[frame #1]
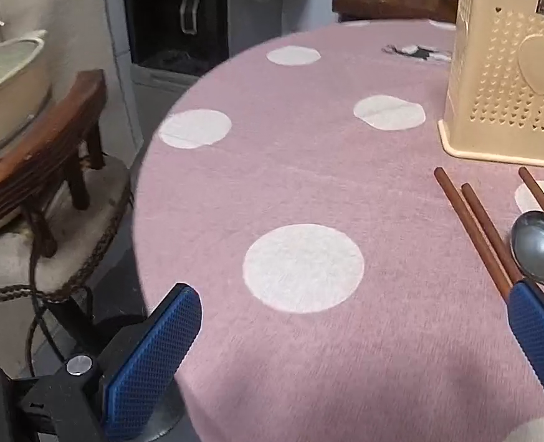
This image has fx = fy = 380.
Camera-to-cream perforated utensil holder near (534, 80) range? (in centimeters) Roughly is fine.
22
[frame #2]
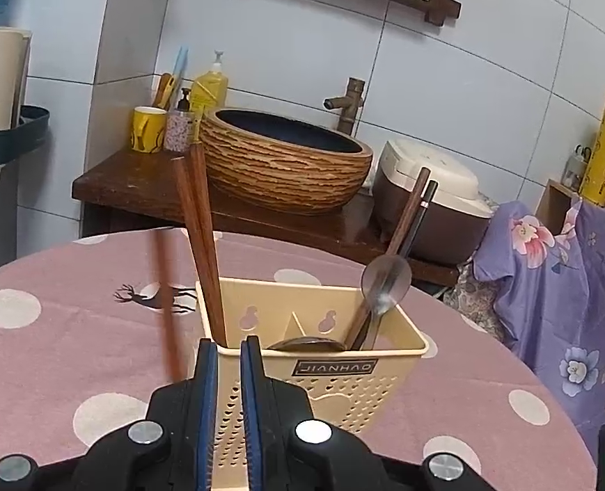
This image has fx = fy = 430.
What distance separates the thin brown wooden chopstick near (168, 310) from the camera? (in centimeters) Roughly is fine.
47
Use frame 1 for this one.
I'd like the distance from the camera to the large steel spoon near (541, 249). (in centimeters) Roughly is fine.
19
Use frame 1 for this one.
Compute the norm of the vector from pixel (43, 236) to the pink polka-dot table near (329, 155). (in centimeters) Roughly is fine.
33
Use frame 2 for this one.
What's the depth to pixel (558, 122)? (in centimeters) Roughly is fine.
118
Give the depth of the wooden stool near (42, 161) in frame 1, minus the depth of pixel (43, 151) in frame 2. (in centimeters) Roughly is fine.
-43
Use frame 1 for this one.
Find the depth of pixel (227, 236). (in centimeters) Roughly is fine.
25
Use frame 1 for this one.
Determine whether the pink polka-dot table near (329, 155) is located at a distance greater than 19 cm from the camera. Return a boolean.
True
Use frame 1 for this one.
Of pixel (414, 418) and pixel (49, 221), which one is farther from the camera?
pixel (49, 221)
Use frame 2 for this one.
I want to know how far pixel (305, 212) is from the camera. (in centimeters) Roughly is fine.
86
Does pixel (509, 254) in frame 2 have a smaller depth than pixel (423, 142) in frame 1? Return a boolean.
False
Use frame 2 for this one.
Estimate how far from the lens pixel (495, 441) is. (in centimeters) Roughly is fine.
41
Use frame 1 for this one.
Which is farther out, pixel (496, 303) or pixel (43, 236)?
pixel (43, 236)
